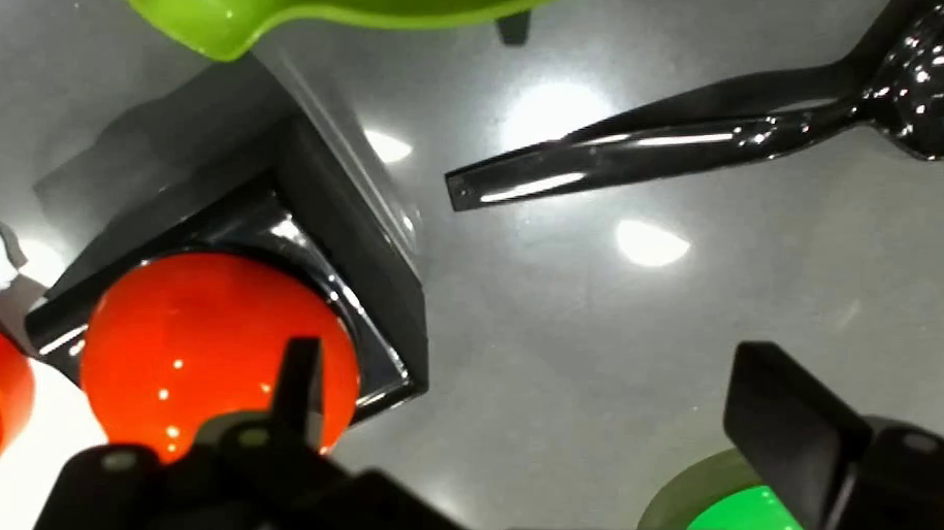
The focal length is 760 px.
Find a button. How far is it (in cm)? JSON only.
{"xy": [194, 331], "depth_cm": 21.8}
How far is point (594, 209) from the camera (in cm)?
30.5
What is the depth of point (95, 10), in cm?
27.6
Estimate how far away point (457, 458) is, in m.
0.369
